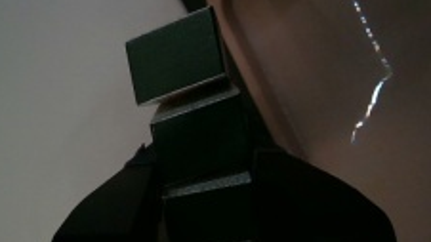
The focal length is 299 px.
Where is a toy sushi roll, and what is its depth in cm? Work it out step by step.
Pixel: (182, 60)
Edge pixels: (129, 73), (219, 40)
Size in the image = √((219 − 129)² + (73 − 40)²) = 96 px
Actual size ≈ 3.5 cm
Distance from the camera = focal length × actual size ÷ size in the image = 299 × 3.5 ÷ 96 = 10.9 cm
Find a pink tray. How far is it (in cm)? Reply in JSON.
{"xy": [323, 45], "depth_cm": 19.8}
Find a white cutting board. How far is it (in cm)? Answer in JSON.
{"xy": [29, 45], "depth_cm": 27.1}
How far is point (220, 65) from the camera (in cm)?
11.1
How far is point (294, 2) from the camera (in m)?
0.202
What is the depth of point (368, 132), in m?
0.194
